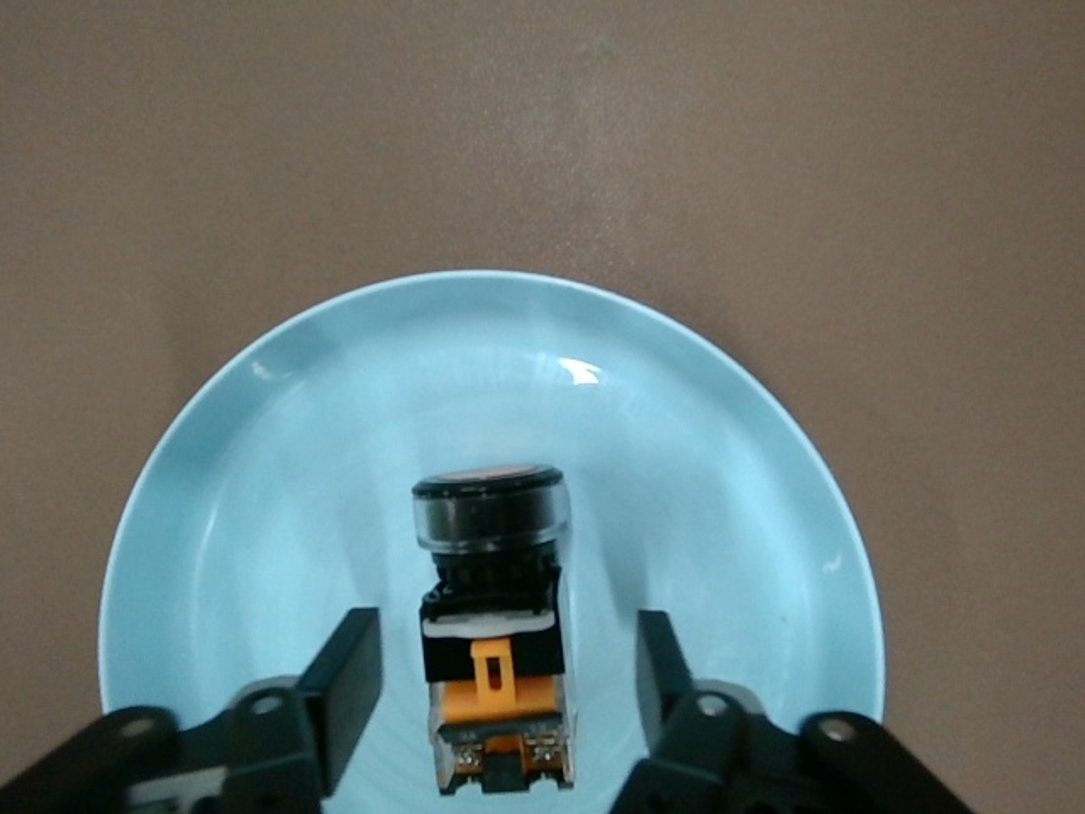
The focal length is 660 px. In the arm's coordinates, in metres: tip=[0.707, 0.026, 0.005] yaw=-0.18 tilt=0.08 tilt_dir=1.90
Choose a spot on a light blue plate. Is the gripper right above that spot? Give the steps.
Light blue plate: at (265, 524)
Where the gripper would land: (506, 662)
Gap right in the picture ≈ -0.063 m
Gap up in the picture ≈ 0.035 m
Picture right, in the arm's axes = (cos(yaw), sin(yaw)) = (cos(-0.18), sin(-0.18)) = (0.984, -0.179)
Picture up, in the arm's axes = (-sin(yaw), cos(yaw)) = (0.179, 0.984)
Move = gap right × picture right + gap up × picture up = -0.063 × (0.984, -0.179) + 0.035 × (0.179, 0.984) = (-0.056, 0.046) m
Goal = tip + move = (0.707, 0.026) + (-0.056, 0.046) = (0.651, 0.072) m
Length of the move = √((-0.056)² + 0.046²) = 0.072 m
Lined up (within 0.02 m)? 0.072 ≥ 0.02, so no
